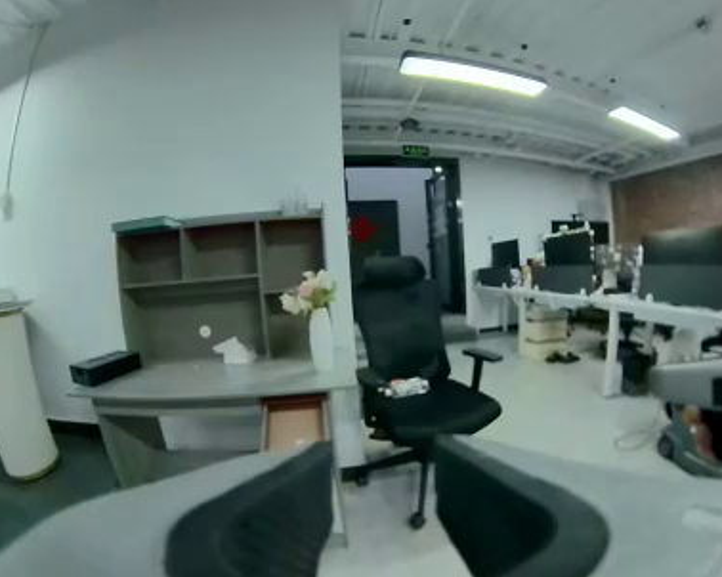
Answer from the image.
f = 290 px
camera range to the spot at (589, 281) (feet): 6
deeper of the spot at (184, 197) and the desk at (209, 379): spot at (184, 197)
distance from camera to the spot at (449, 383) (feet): 5
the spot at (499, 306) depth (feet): 13
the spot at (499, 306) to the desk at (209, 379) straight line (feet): 13
